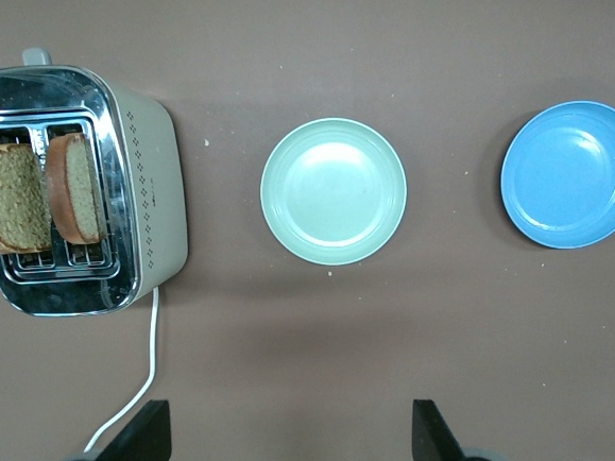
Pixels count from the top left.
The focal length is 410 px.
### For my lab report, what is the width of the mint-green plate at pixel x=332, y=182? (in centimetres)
About 19.8 cm across.

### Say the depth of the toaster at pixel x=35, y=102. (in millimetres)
387 mm from the camera.

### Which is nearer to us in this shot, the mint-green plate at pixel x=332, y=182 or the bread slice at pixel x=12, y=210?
The bread slice is closer to the camera.

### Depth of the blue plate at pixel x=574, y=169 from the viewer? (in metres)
0.567 m or so.

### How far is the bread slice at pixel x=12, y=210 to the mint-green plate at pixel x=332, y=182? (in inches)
Around 14.5 in, point to point.

